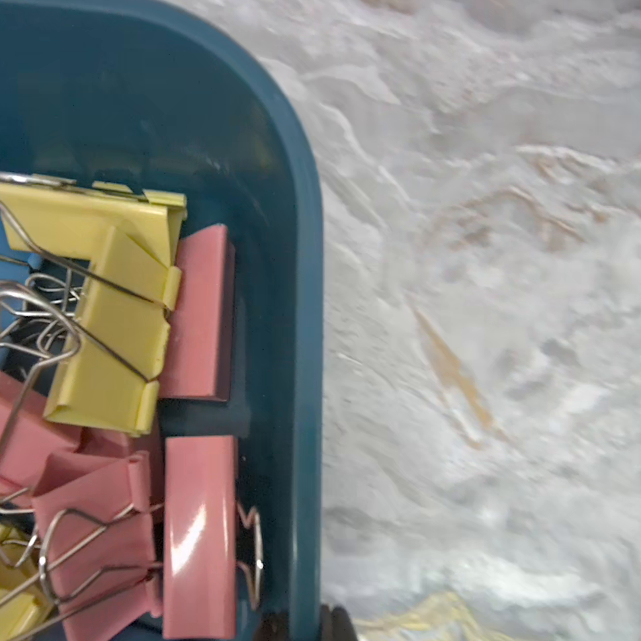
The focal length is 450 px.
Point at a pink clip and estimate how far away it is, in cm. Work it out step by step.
Position in the image: (197, 359)
Opposite edges: (193, 399), (203, 229)
Size in the image = sqrt((203 - 193)^2 + (399 - 229)^2) = 170 px
Physical size: about 4.7 cm
Distance = focal length * physical size / size in the image = 450 * 4.7 / 170 = 12.4 cm
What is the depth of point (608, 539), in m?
0.153
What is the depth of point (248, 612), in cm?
12.3
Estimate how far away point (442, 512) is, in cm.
15.0
